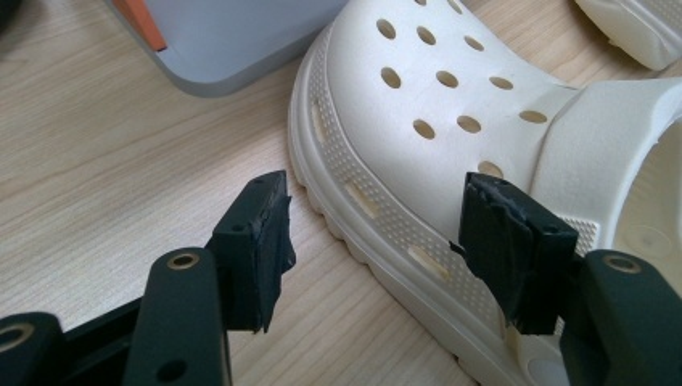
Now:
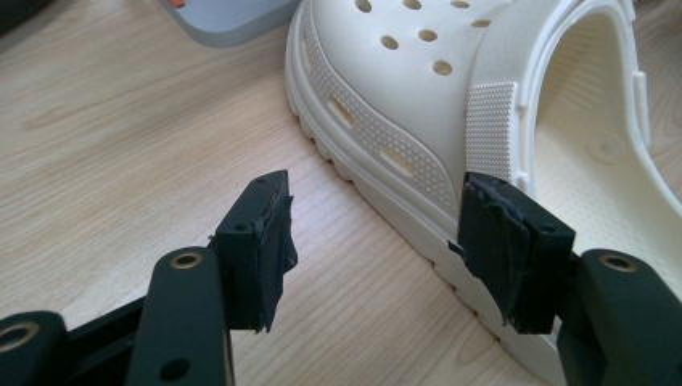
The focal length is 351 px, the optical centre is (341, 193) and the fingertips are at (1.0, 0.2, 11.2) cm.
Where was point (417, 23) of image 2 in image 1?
[456, 106]
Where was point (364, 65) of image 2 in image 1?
[394, 155]
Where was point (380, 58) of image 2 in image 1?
[414, 149]
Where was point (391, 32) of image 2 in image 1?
[426, 117]
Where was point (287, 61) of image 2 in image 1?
[292, 124]
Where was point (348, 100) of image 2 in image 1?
[372, 190]
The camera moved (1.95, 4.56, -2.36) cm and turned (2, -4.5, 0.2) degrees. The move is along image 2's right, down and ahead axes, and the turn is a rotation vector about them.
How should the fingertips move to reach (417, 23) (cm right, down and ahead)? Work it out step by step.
In image 1: (456, 106)
Lens distortion: small
Corrected for the turn = (456, 106) rotated by (-2, 4.5, -0.2) degrees = (486, 116)
Parallax in y = 116 - 23 = 93 px
Pixels from centre = 116 - 193 = -77 px
Depth = (focal length · move down - pixels from centre · move ahead) / parallax = (351 · 4.56 - (-77) · (-2.36)) / 93 = (1600.56 - 181.72) / 93 = 1418.84 / 93 = 15.3 cm
Right of the camera = (x - centre x) · depth / focal length = (417 - 341) · 15.3 / 351 = 3.3 cm
Down from the camera = (y - centre y) · depth / focal length = (23 - 193) · 15.3 / 351 = -7.4 cm
Offset = (right, down, depth) - fingertips = (3.3, -7.4, 15.3) - (1.0, 0.2, 11.2) = (2.3, -7.6, 4.1) cm
If I closed now, would that point be between the fingertips? no
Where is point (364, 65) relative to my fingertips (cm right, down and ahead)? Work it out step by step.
In image 1: (394, 155)
Lens distortion: small
Corrected for the turn = (394, 155) rotated by (-2, 4.5, -0.2) degrees = (422, 167)
Parallax in y = 167 - 65 = 102 px
Pixels from centre = 167 - 193 = -26 px
Depth = (focal length · move down - pixels from centre · move ahead) / parallax = (351 · 4.56 - (-26) · (-2.36)) / 102 = (1600.56 - 61.36) / 102 = 1539.2 / 102 = 15.1 cm
Right of the camera = (x - centre x) · depth / focal length = (364 - 341) · 15.1 / 351 = 1.0 cm
Down from the camera = (y - centre y) · depth / focal length = (65 - 193) · 15.1 / 351 = -5.5 cm
Offset = (right, down, depth) - fingertips = (1.0, -5.5, 15.1) - (1.0, 0.2, 11.2) = (0.0, -5.7, 3.9) cm
If I closed now, would that point be between the fingertips? no
